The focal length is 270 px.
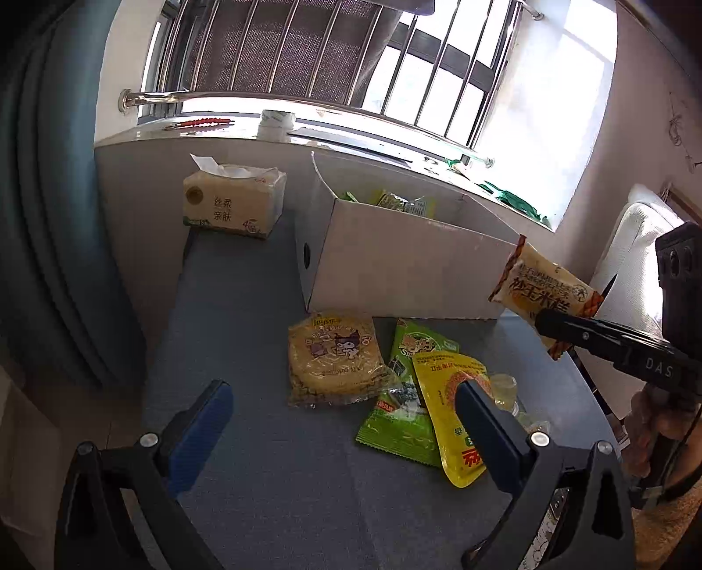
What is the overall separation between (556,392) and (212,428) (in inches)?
15.49

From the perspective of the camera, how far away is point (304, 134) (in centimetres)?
51.3

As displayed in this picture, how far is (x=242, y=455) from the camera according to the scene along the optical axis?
5.86 inches

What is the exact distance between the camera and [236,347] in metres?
0.214

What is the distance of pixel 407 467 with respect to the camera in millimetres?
170

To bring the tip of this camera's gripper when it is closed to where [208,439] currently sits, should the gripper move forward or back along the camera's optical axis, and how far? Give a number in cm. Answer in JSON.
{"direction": "back", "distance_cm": 5.1}

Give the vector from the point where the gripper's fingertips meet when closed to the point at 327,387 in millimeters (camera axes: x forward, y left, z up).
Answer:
(58, 13, -26)

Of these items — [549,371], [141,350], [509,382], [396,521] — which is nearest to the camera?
[396,521]

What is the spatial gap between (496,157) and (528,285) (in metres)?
1.014

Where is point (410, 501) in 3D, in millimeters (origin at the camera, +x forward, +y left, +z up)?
(149, -46, -140)

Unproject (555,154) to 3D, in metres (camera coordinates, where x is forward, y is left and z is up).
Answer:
(0.576, -0.686, 0.490)

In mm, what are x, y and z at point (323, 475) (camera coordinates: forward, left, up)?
(154, 15, -115)

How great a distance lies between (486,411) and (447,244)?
188 mm

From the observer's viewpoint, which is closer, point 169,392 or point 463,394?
point 463,394

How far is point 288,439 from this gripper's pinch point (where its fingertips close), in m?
0.081

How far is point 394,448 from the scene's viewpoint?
17.5 cm

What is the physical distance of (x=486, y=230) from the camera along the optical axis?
0.388 metres

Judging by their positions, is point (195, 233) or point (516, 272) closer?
point (516, 272)

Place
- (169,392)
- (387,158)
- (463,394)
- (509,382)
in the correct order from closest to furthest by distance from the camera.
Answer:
(463,394) → (169,392) → (509,382) → (387,158)

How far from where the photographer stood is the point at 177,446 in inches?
2.39

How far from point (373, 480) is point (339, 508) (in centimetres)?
3.3

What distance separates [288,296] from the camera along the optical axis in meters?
0.281

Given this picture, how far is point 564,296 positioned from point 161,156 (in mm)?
567

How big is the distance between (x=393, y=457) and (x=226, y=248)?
0.980ft

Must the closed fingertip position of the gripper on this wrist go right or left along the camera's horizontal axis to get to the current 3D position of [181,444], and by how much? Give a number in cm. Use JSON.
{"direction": "left", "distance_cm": 4.9}

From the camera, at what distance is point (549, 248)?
66.8 cm

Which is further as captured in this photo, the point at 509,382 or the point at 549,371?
the point at 549,371
